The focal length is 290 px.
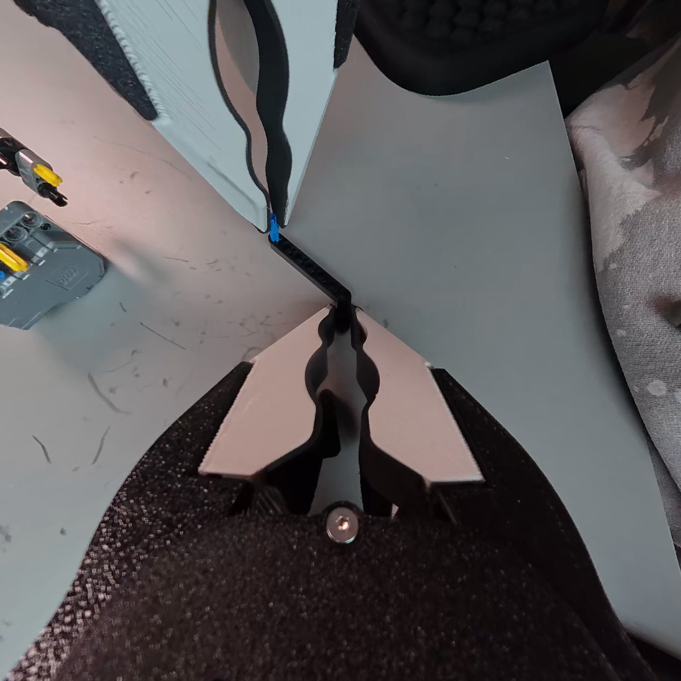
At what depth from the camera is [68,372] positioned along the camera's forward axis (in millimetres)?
138

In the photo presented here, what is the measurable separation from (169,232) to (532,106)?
0.804 ft

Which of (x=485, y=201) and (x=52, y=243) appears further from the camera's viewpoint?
(x=485, y=201)

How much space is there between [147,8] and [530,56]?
239 mm

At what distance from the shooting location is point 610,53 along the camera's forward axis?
270 mm

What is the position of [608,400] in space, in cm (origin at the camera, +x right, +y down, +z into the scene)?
(14.8, 3.3, 15.8)

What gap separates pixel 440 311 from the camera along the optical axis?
0.160 meters

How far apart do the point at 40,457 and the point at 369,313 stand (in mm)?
168

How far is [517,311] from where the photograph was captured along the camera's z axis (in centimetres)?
16.3

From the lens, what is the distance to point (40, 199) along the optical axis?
15.2 cm

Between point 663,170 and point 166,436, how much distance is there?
0.258 metres

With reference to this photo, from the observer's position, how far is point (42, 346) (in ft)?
0.455

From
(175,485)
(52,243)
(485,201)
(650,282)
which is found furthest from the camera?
(485,201)

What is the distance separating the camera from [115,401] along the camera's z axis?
0.137 metres

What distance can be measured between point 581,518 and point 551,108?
0.252 meters

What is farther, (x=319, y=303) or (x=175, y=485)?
(x=319, y=303)

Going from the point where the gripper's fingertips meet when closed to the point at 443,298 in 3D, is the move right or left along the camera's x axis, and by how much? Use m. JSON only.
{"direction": "right", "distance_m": 0.058}

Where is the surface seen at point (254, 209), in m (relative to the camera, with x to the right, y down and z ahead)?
(-0.037, -0.056, 0.122)

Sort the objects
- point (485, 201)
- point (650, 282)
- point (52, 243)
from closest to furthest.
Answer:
1. point (52, 243)
2. point (650, 282)
3. point (485, 201)

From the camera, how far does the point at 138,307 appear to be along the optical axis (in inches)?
5.76

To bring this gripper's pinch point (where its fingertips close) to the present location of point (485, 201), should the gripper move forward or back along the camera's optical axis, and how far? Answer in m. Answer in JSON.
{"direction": "forward", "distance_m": 0.023}

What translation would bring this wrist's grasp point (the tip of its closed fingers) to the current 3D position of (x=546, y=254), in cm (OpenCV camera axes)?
(12.4, -3.8, 1.9)

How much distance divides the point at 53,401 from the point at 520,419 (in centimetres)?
23.2

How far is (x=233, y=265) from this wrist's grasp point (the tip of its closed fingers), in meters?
0.064

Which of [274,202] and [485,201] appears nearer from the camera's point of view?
[274,202]

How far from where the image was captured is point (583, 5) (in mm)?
187

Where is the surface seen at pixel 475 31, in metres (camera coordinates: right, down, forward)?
(0.082, -0.187, 0.173)
